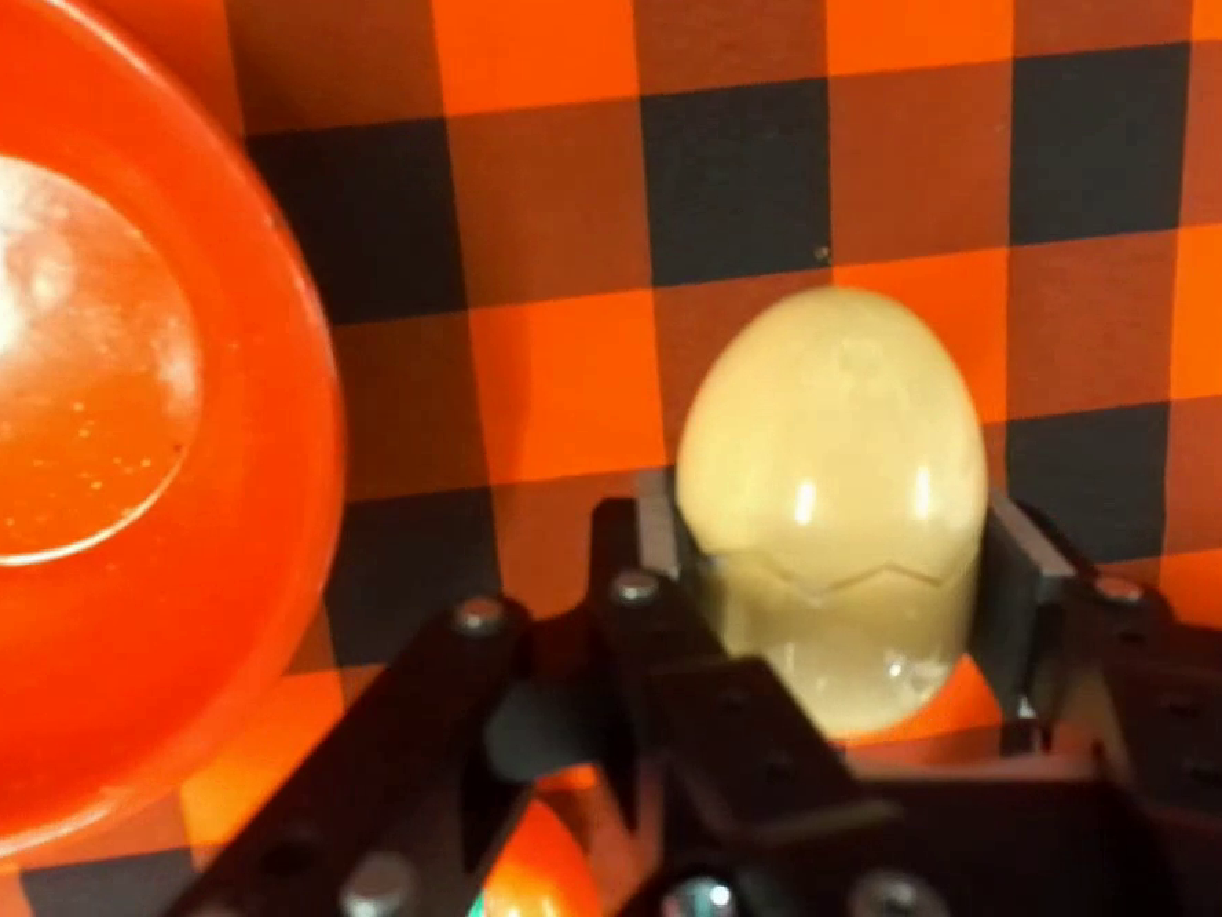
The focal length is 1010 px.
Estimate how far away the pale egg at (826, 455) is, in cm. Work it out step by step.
True size ≈ 6.7 cm
Edge pixels: (782, 298), (901, 721)
Size in the image = sqrt((901 - 782)^2 + (721 - 298)^2) = 439 px
Depth = focal length * true size / size in the image = 1010 * 6.7 / 439 = 15.4 cm
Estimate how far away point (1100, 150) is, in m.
0.22
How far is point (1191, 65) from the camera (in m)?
0.22
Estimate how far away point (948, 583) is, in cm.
14.7
